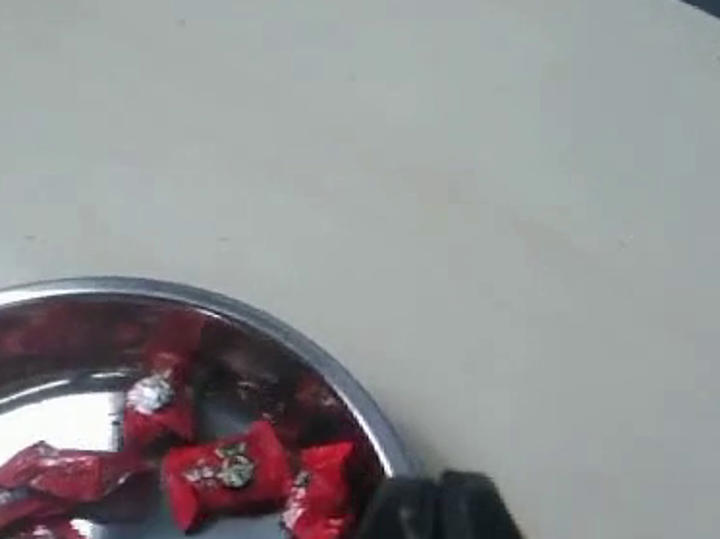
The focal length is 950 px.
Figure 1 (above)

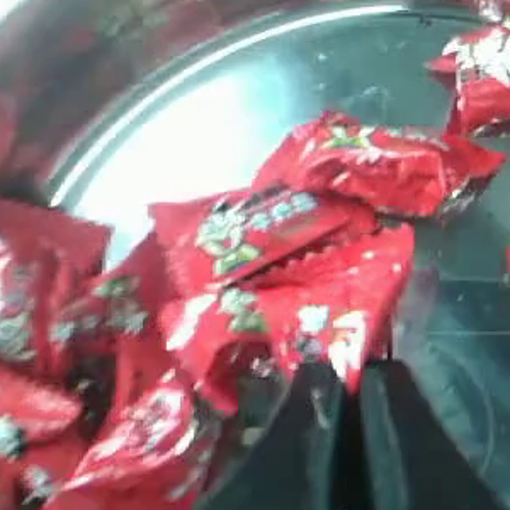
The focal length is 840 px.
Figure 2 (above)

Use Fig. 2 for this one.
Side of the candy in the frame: right.
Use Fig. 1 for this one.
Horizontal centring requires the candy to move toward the right.
